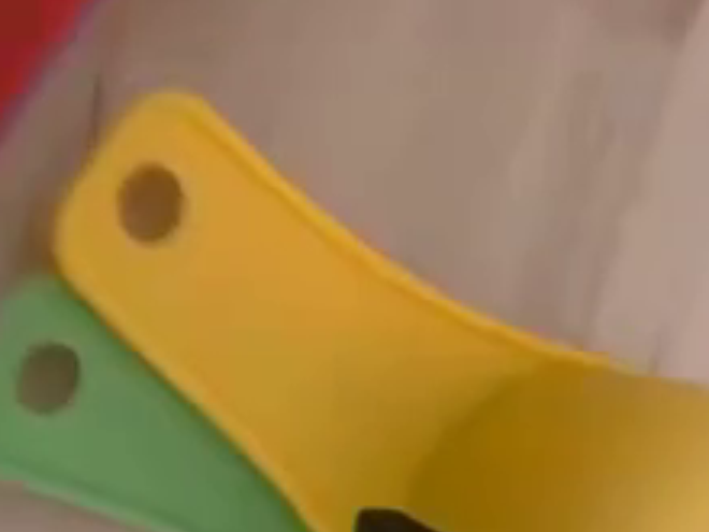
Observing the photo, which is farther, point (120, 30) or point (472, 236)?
point (472, 236)

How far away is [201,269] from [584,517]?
0.185 ft

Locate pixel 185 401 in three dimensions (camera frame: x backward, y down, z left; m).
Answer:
(-0.146, 0.019, 0.024)

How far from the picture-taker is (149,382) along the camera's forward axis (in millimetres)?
145

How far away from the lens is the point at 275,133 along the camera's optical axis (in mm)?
156

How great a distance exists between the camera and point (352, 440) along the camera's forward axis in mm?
152

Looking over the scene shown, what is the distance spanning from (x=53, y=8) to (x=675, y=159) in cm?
12.4

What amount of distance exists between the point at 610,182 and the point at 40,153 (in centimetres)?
9.1

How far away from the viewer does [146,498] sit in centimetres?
14.6

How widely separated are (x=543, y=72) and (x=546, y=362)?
46 millimetres

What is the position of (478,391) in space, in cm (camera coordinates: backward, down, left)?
(-15.7, 1.8, -1.7)

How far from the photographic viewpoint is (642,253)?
0.185 metres

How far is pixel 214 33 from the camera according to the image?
15.2 cm

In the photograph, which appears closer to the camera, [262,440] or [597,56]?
[262,440]

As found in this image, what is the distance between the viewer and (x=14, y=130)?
139mm

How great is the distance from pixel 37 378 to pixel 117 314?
1.5cm

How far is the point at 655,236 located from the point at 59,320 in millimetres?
99

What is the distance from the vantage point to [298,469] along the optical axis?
150 mm

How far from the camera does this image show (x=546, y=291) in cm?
17.8

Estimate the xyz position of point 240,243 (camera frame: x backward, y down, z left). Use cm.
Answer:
(-14.5, -0.3, 1.6)
